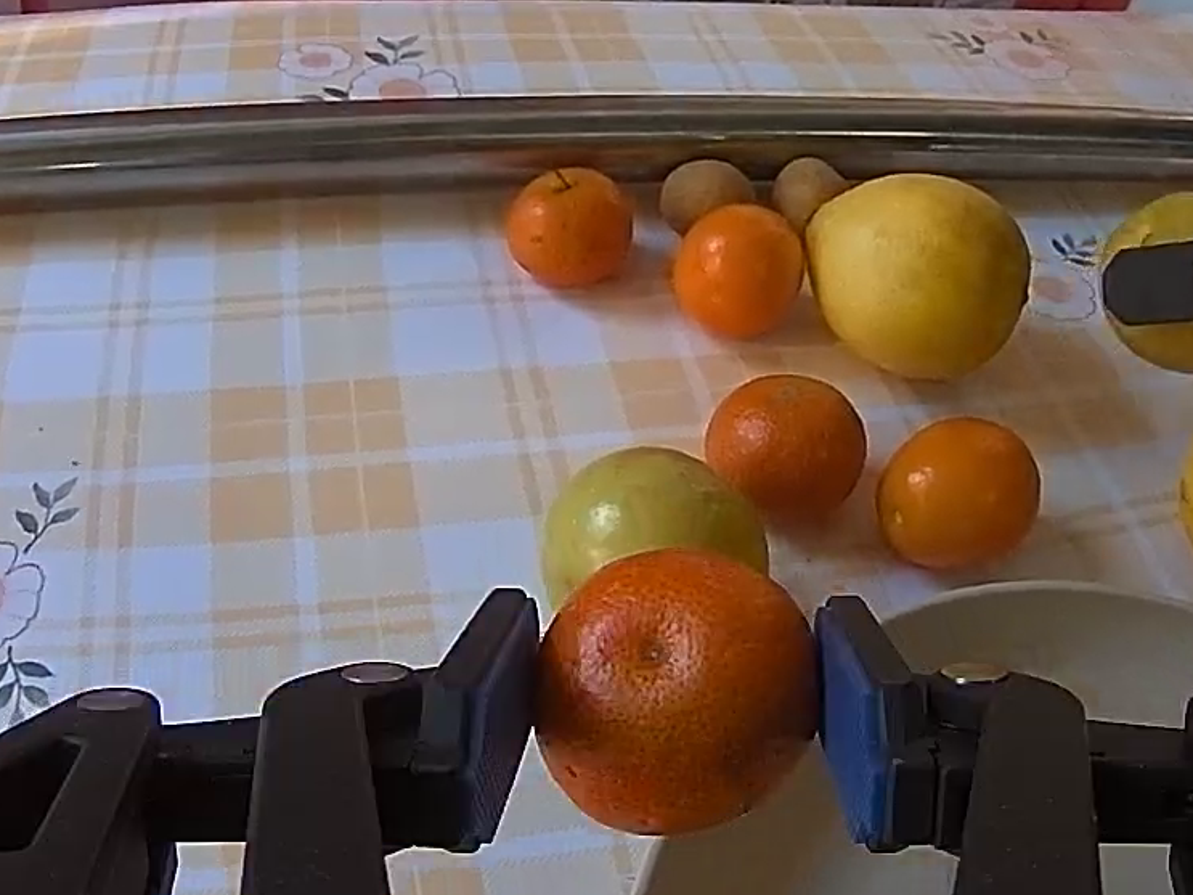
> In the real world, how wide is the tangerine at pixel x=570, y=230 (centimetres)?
About 3.5 centimetres.
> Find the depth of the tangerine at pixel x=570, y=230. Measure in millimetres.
About 324 millimetres.
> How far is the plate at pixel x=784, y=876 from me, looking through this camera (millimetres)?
About 210 millimetres.
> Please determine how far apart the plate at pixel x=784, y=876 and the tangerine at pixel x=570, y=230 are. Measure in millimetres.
About 180 millimetres.
